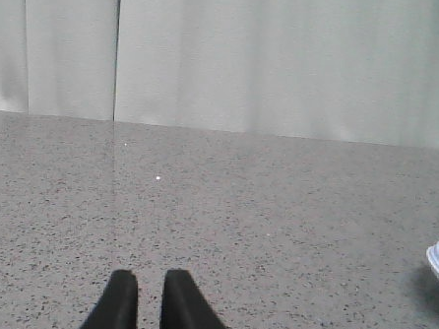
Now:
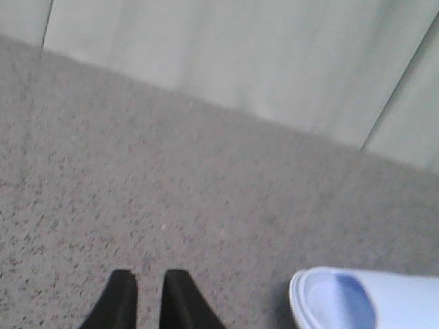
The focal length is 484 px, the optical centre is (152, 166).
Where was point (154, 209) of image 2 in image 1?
[253, 222]
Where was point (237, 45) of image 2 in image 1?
[299, 75]
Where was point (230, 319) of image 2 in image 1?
[369, 305]
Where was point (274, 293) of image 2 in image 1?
[411, 277]
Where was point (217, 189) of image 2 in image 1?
[315, 200]
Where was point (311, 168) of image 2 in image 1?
[413, 172]
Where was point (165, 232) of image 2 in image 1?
[272, 239]
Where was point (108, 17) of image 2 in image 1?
[169, 78]
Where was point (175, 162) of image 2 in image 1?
[264, 184]
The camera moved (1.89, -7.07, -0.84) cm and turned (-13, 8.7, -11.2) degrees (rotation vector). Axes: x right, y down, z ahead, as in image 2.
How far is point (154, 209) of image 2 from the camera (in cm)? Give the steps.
Same point in image 1: (253, 222)
Lens distortion: small
With the camera's turn undone = (253, 222) rotated by (13, -8.7, 11.2) degrees = (176, 123)
Disparity in y = 123 - 209 = -86 px
Pixels from centre = 123 - 166 = -43 px
Depth = (focal length * move down - pixels from centre * move ahead) / disparity = (484 * (-7.07) - (-43) * (-0.84)) / (-86) = (-3421.88 - 36.12) / (-86) = -3458 / (-86) = 40.2 cm
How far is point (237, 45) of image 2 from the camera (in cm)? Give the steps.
Same point in image 1: (299, 75)
Lens distortion: small
With the camera's turn undone = (299, 75) rotated by (13, -8.7, 11.2) degrees = (255, -14)
Disparity in y = -14 - 45 = -59 px
Pixels from centre = -14 - 166 = -180 px
Depth = (focal length * move down - pixels from centre * move ahead) / disparity = (484 * (-7.07) - (-180) * (-0.84)) / (-59) = (-3421.88 - 151.2) / (-59) = -3573.08 / (-59) = 60.6 cm
